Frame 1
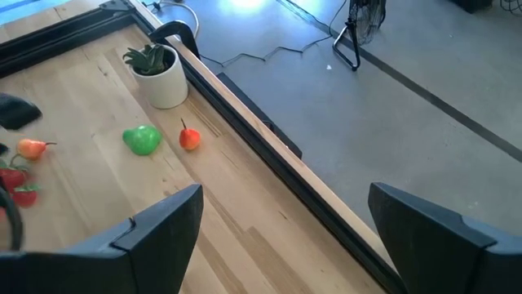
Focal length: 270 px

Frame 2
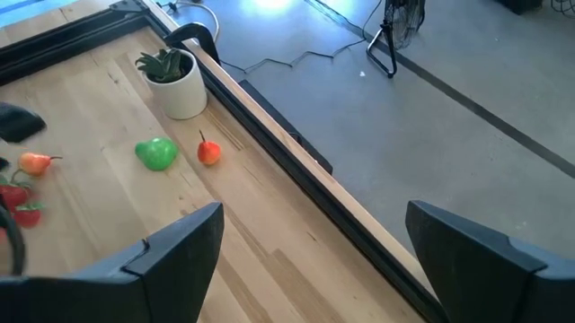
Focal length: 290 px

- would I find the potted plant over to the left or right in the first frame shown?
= left
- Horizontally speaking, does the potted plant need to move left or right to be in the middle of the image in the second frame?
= right
